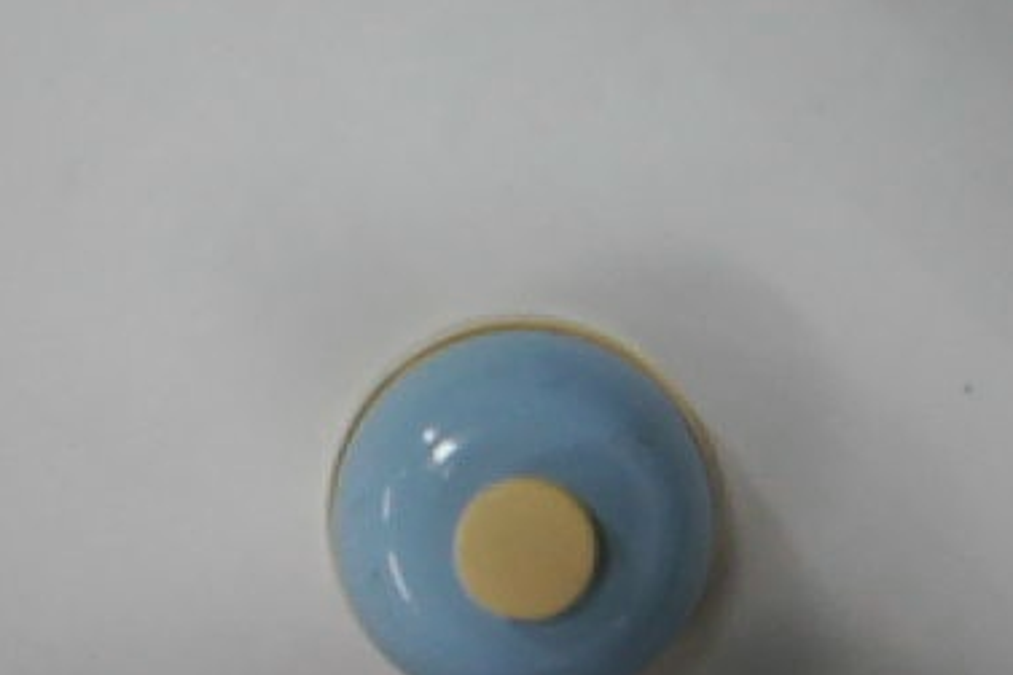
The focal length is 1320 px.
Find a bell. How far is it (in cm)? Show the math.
Pixel: (525, 520)
Endpoints: (385, 654), (659, 381)
Size in the image = sqrt((659 - 385)^2 + (654 - 381)^2) = 387 px
Real size ≈ 5.9 cm
Depth = focal length * real size / size in the image = 1320 * 5.9 / 387 = 20.1 cm
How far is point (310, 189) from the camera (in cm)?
22.4
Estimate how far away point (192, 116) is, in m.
0.224
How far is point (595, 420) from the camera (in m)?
0.191
